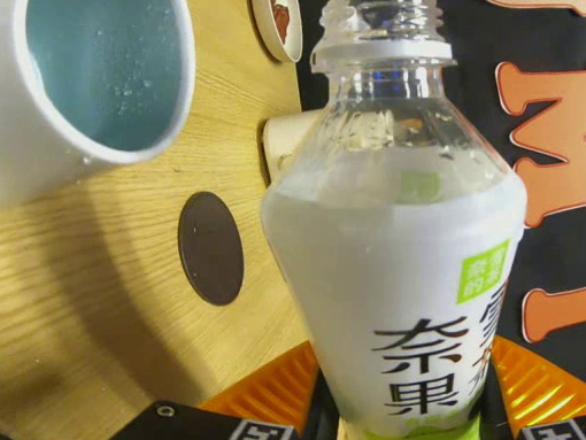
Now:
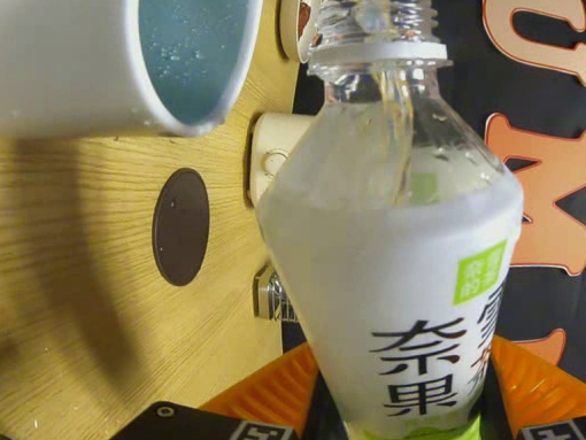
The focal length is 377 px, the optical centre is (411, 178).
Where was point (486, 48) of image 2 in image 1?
[474, 2]
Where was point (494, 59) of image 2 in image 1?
[485, 11]
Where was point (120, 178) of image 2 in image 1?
[134, 217]
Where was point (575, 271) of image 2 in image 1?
out of view
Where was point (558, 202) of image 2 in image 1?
out of view
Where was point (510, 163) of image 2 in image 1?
[532, 110]
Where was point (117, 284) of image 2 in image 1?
[160, 316]
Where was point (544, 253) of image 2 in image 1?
out of view
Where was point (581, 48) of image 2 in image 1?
out of view
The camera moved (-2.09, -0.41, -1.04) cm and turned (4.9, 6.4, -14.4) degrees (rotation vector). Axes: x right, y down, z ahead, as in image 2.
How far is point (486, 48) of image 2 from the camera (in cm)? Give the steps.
In image 1: (474, 2)
Lens distortion: too large to triangulate
Depth ≈ 74.6 cm
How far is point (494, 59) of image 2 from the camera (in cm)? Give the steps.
In image 1: (485, 11)
Lens distortion: too large to triangulate
Depth ≈ 74.8 cm
